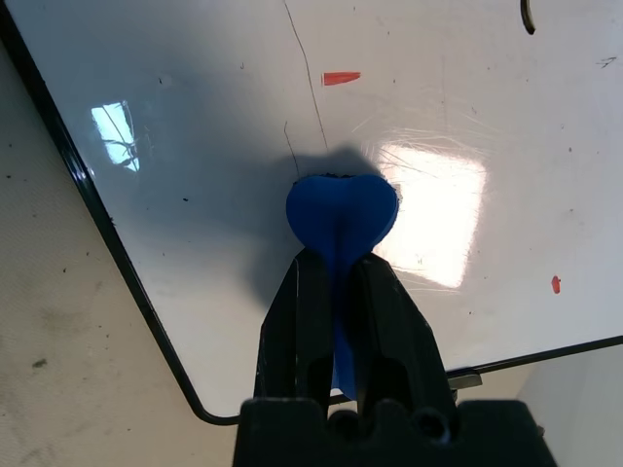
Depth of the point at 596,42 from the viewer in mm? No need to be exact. about 100 mm
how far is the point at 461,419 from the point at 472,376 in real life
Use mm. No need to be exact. about 103 mm
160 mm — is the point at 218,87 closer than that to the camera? yes
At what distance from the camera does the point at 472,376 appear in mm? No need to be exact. about 153 mm
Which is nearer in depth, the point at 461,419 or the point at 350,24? the point at 461,419
